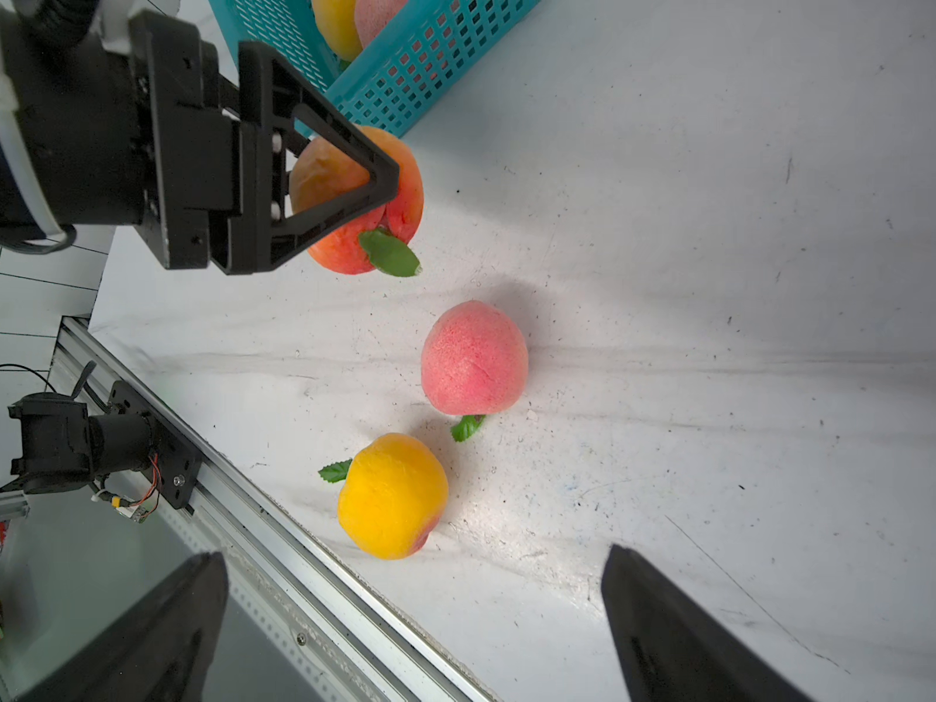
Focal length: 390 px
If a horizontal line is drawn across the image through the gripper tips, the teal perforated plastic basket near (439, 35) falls above it.
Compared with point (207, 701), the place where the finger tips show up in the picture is higher.
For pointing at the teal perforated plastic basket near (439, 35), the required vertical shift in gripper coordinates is up.
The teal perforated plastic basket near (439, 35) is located 30.5 centimetres from the end effector's fingertips.
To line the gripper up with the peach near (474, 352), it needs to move 3.6 centimetres to the right.
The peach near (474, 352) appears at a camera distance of 23.6 centimetres.
